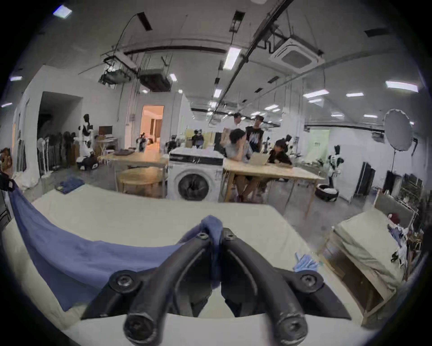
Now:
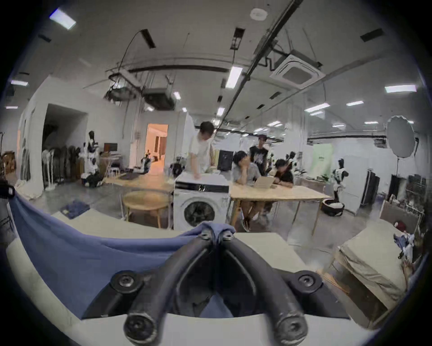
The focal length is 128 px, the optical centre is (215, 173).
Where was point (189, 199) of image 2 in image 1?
[183, 171]
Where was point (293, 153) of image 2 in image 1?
[289, 137]
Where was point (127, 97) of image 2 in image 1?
[123, 79]
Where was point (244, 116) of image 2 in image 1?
[242, 99]
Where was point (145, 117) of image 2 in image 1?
[141, 99]
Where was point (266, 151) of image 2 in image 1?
[262, 131]
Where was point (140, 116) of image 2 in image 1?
[135, 98]
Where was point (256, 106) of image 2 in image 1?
[254, 90]
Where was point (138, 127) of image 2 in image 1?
[133, 109]
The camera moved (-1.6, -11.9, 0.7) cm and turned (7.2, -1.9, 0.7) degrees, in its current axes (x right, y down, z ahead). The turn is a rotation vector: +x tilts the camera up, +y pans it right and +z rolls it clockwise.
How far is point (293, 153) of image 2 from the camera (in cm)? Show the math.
In image 1: (289, 137)
Lens distortion: too large to triangulate
Depth ≈ 363.3 cm
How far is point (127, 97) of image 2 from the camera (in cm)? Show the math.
In image 1: (123, 79)
Lens distortion: too large to triangulate
Depth ≈ 411.4 cm
